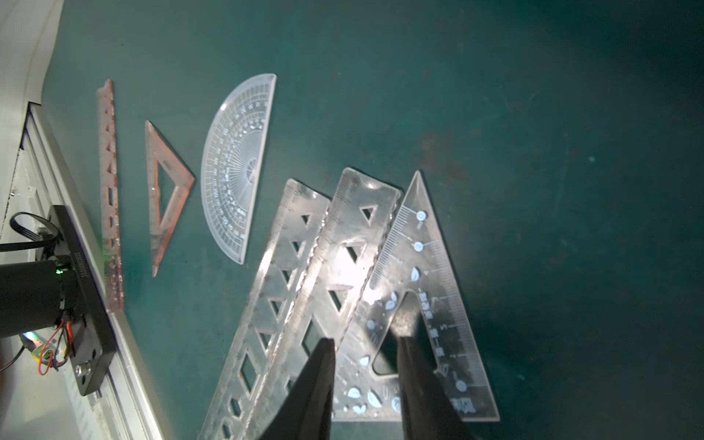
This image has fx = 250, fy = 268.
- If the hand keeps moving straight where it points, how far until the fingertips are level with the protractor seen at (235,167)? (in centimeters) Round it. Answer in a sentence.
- Counting only the direction the gripper points, the protractor seen at (235,167) is ahead of the jaw tips by 10cm.
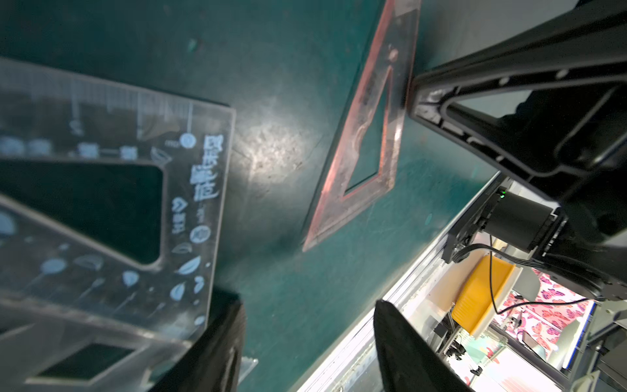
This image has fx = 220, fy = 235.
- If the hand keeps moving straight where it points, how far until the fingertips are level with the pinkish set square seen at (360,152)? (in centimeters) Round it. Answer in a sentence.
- Counting only the direction the gripper points, the pinkish set square seen at (360,152) is ahead of the jaw tips by 4cm.
